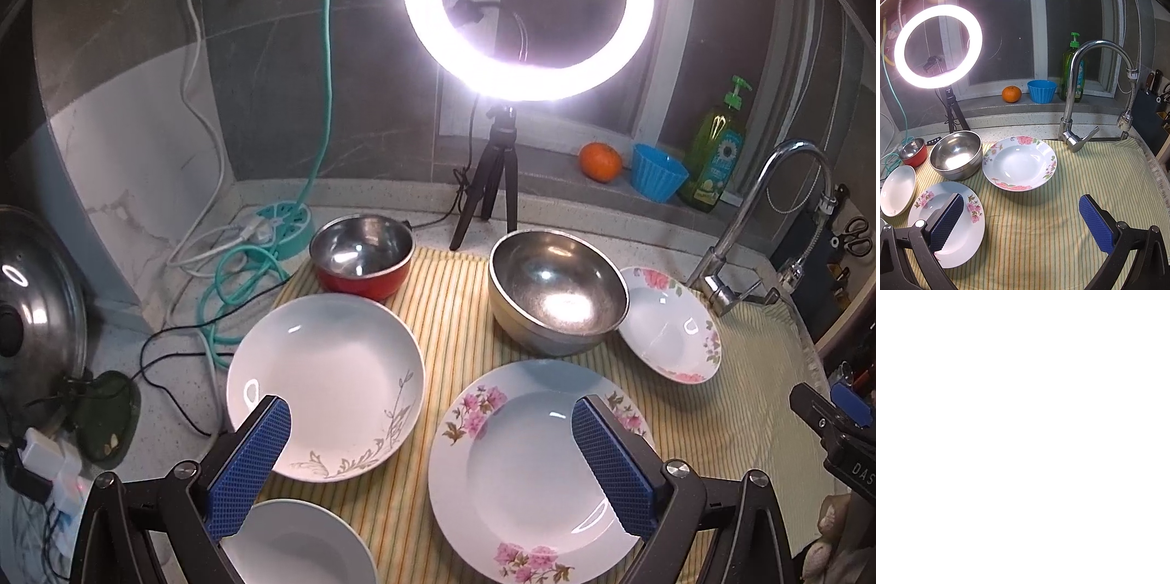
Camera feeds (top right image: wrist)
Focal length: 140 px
- Am I right that the blue cup near x=1041, y=91 is closer to the camera than the pink-flowered plate near x=957, y=235, or not? Return a boolean.
- False
- How far is it from the pink-flowered plate near x=957, y=235 over to the faucet near x=1066, y=124? (in centimeters)
- About 38.9 cm.
- What depth would a depth sensor at the camera report for the large steel bowl near x=955, y=154? (in centimeters)
- About 34.6 cm.
